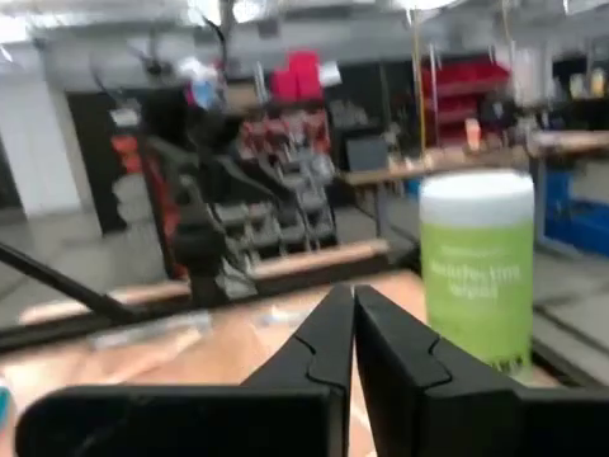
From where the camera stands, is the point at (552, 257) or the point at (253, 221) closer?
The point at (253, 221)

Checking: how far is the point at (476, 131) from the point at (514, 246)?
Roughly 8.9 feet

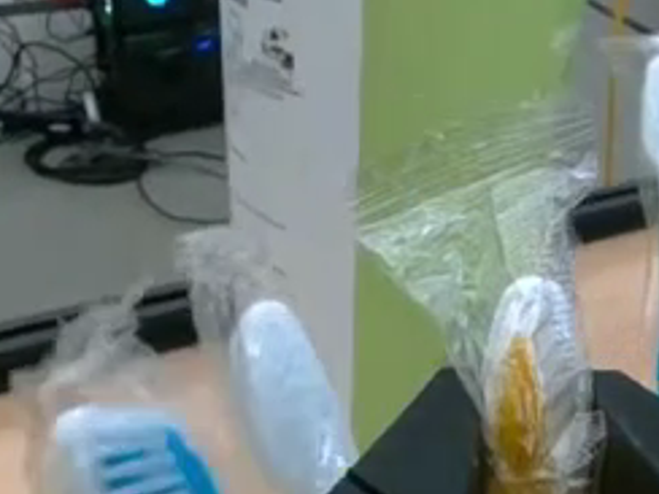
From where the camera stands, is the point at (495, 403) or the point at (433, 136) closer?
The point at (495, 403)

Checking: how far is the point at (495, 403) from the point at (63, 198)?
Roughly 7.4 feet

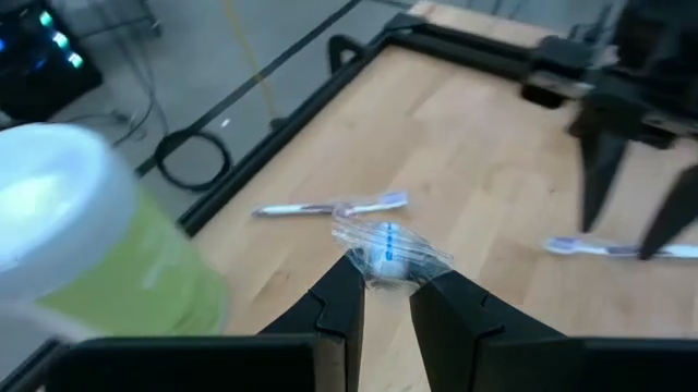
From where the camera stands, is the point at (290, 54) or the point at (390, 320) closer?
The point at (390, 320)

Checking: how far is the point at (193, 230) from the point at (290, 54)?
Roughly 6.5 feet

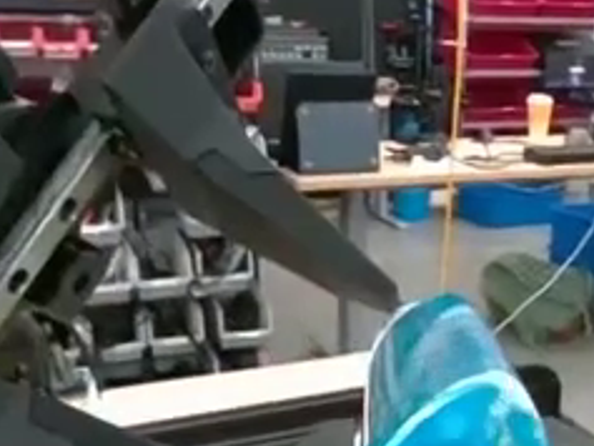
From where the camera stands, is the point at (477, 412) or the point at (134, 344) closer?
The point at (477, 412)

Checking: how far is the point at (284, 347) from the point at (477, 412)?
Roughly 8.6 feet

